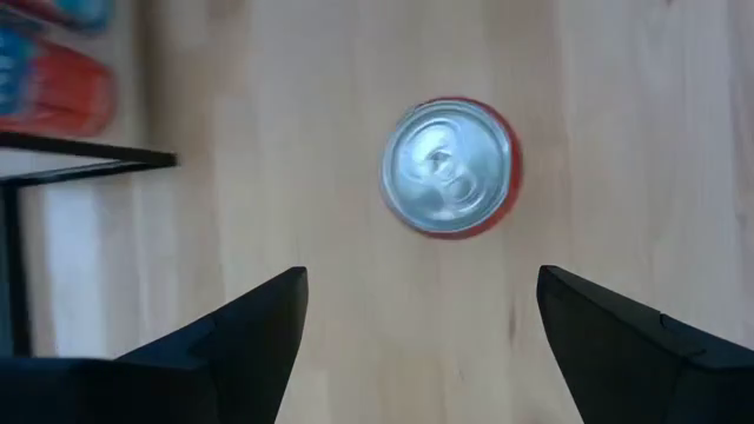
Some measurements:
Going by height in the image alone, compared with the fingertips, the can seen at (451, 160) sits higher.
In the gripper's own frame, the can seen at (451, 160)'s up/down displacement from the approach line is 22mm up.
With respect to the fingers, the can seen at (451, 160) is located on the right.
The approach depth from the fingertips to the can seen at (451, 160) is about 65mm.
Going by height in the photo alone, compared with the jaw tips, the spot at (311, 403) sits lower.
